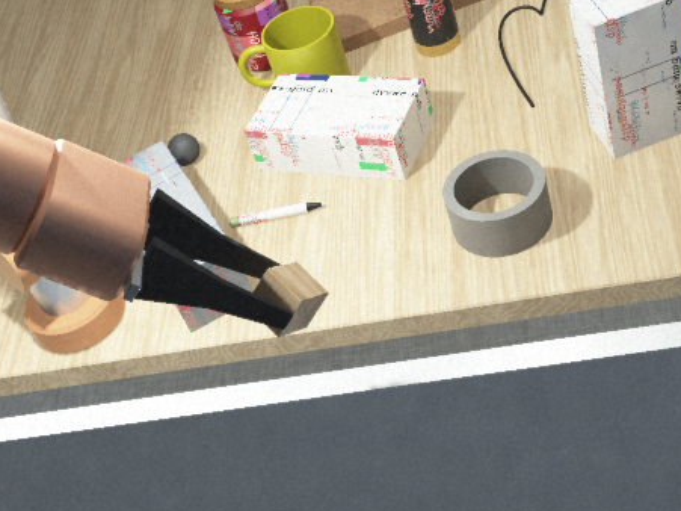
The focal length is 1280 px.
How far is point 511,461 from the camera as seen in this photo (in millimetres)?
889

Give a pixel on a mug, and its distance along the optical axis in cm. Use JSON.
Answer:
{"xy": [296, 35], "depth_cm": 145.5}

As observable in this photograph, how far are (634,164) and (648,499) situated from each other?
416mm

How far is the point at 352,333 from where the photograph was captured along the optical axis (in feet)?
3.906

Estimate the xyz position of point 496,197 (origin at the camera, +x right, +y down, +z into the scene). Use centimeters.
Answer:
(15.3, -5.7, 125.0)

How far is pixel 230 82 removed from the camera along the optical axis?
59.42 inches

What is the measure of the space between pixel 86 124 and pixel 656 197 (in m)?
0.694

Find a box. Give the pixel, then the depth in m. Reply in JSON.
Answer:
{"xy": [342, 126], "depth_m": 1.300}

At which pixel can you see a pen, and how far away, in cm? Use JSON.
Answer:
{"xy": [274, 213], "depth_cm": 130.5}

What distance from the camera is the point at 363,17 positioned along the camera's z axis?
149.5 cm

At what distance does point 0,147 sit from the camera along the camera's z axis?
72.0 cm

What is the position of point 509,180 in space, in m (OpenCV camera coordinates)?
(0.164, -0.073, 1.236)

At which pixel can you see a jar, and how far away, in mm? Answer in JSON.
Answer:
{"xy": [248, 8], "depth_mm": 1443}

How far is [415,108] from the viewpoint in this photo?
4.294 feet

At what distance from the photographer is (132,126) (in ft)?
4.917

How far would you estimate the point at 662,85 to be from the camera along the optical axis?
1.198 meters
